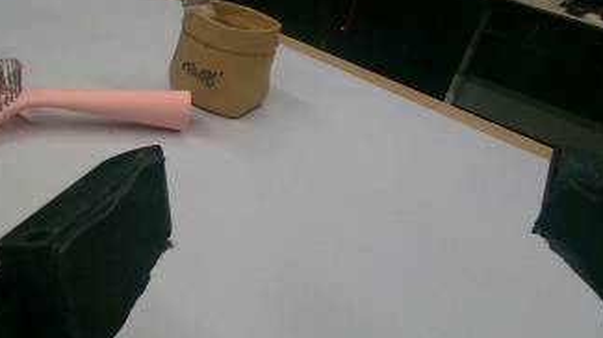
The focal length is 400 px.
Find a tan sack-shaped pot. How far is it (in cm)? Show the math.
Pixel: (223, 54)
Opposite edges: (177, 46), (269, 70)
Apparent size = √((269 − 177)² + (70 − 46)²) = 95 px
Physical size ≈ 7.5 cm
Depth = focal length × physical size ÷ apparent size = 400 × 7.5 ÷ 95 = 31.6 cm
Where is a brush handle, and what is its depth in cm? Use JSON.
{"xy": [154, 108], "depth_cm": 28.2}
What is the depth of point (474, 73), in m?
1.674
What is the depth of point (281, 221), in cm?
24.1
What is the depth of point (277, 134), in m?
0.331
